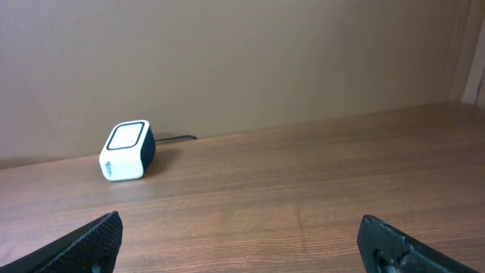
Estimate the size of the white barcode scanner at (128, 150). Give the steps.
Actual span: about 11.0 cm
Edge pixels: (100, 154), (154, 147)
Span in pixels = sqrt((154 - 100)^2 + (154 - 147)^2) = 54 px
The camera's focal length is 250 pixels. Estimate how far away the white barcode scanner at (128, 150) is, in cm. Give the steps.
Distance = focal length * actual span / span in pixels = 250 * 11.0 / 54 = 50.9 cm
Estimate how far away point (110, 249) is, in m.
0.087
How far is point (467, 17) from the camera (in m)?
0.534
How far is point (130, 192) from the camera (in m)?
0.468
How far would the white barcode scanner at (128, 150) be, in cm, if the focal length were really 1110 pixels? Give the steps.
Distance = focal length * actual span / span in pixels = 1110 * 11.0 / 54 = 226.1 cm
